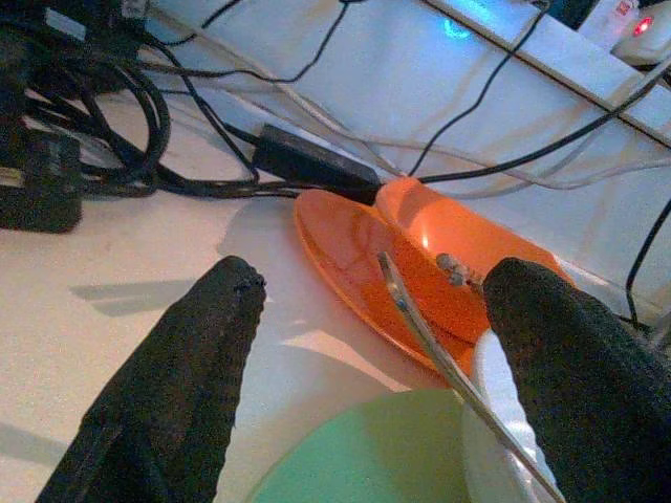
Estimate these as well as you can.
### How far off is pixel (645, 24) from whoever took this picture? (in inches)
16.6

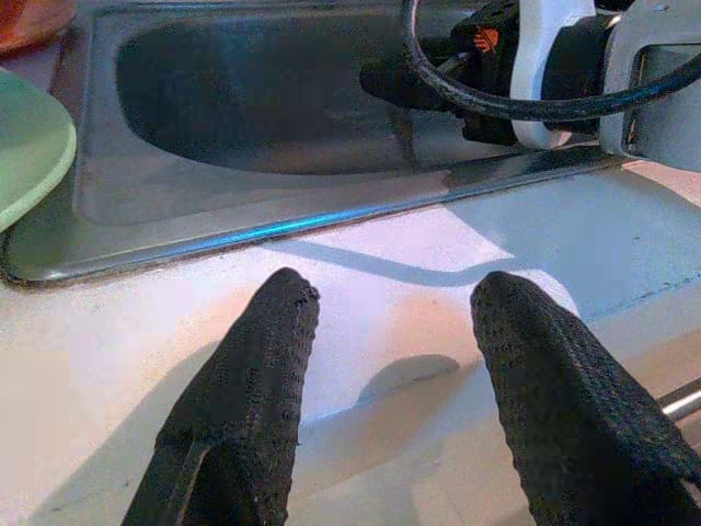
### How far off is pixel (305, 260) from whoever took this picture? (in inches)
5.7

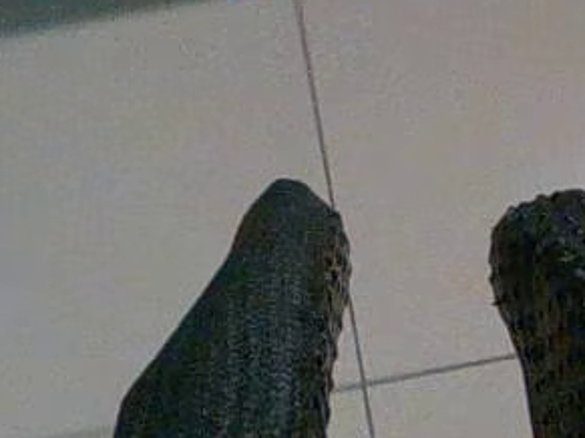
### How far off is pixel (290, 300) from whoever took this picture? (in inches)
2.9

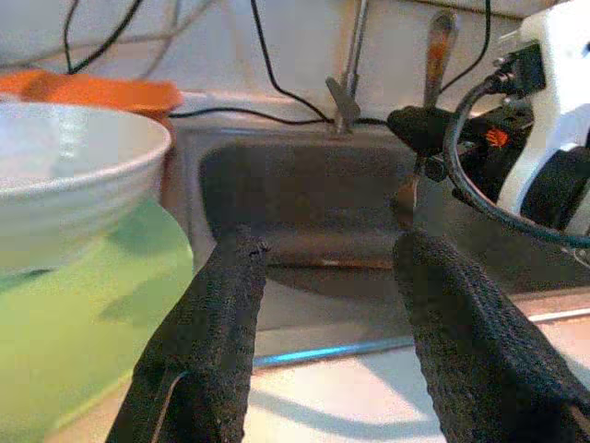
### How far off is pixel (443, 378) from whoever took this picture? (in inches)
2.9

